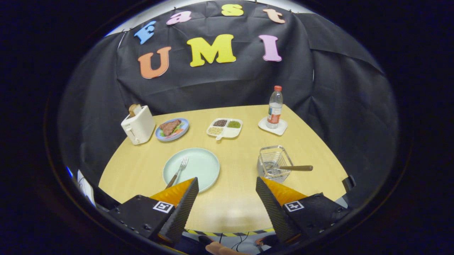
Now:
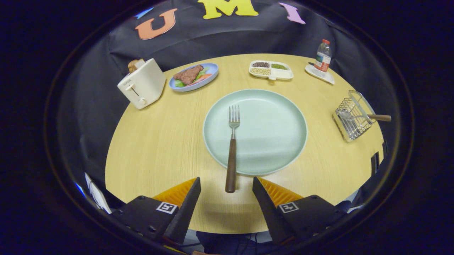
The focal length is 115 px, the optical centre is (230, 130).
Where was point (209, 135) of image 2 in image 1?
[166, 172]
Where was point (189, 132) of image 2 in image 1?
[159, 169]
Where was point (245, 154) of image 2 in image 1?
hidden
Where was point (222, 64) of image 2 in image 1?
[195, 119]
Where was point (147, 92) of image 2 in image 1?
[140, 135]
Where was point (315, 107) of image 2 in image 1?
[244, 160]
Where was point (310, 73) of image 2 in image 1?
[261, 127]
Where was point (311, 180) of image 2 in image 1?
[216, 208]
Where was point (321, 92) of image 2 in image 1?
[261, 145]
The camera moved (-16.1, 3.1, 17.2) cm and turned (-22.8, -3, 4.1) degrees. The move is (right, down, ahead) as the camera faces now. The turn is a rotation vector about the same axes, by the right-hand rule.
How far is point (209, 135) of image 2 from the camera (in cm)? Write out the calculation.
Match in image 1: (166, 172)
Lens distortion: too large to triangulate
Depth ≈ 22.3 cm
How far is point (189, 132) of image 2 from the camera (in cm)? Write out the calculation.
Match in image 1: (159, 169)
Lens distortion: too large to triangulate
Depth ≈ 25.5 cm
